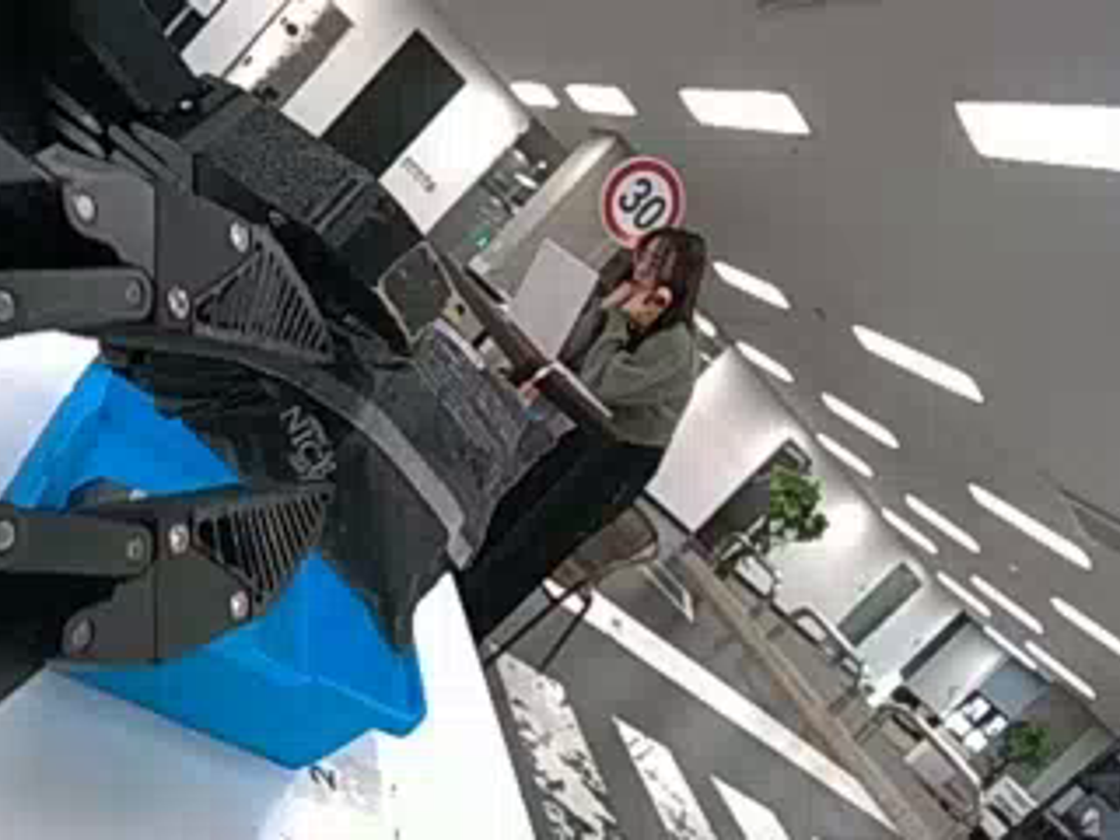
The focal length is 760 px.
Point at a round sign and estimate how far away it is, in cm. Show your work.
Pixel: (645, 183)
Edge pixels: (604, 216), (679, 178)
Size in pixels = sqrt((679 - 604)**2 + (216 - 178)**2) = 84 px
Real size ~ 40.6 cm
Distance from the camera = focal length * real size / size in pixels = 760 * 40.6 / 84 = 367.3 cm
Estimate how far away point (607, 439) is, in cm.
201.7
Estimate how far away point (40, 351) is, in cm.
58.1
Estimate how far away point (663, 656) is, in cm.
463.7
